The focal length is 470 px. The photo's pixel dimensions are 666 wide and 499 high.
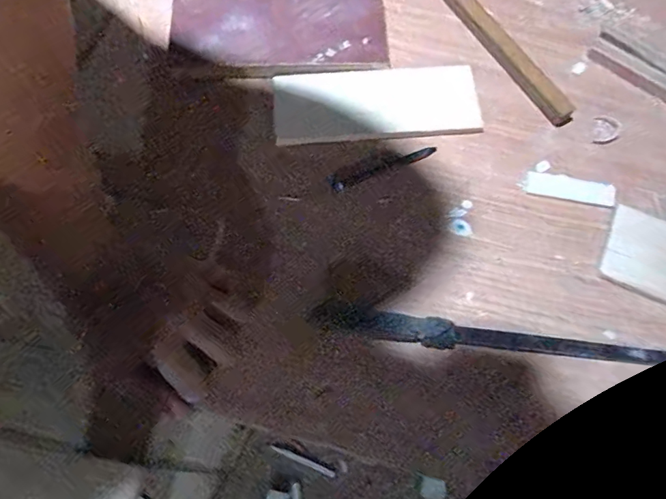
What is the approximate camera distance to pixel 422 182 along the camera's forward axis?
0.43 meters

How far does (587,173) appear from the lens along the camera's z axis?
0.44 metres

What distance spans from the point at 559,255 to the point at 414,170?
146mm

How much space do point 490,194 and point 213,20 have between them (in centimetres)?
31.9

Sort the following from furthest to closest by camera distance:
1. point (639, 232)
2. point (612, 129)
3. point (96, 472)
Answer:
point (612, 129) → point (639, 232) → point (96, 472)

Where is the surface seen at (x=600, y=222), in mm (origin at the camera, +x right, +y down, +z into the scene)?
(236, -24, 417)

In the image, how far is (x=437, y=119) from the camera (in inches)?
17.48

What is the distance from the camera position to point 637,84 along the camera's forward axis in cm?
46.8

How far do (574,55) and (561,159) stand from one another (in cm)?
12.4

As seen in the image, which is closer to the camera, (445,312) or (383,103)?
(445,312)

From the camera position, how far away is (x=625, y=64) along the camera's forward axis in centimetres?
47.0

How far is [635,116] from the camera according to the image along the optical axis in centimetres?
45.4

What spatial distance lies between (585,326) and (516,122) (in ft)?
0.65

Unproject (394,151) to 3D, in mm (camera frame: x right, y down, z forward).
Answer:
(58, -91, 442)

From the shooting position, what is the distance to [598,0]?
49.2cm

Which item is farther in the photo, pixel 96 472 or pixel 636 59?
pixel 636 59

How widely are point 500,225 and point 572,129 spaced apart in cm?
13.3

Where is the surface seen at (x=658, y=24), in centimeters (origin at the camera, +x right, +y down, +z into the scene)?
(35.2, -24.3, 51.1)

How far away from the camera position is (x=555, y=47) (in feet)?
1.61

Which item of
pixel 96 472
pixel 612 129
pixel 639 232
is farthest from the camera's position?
pixel 612 129

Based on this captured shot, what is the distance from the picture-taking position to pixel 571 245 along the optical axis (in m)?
0.41

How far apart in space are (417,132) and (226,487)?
2.870 feet

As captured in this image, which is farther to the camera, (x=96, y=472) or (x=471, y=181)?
(x=471, y=181)
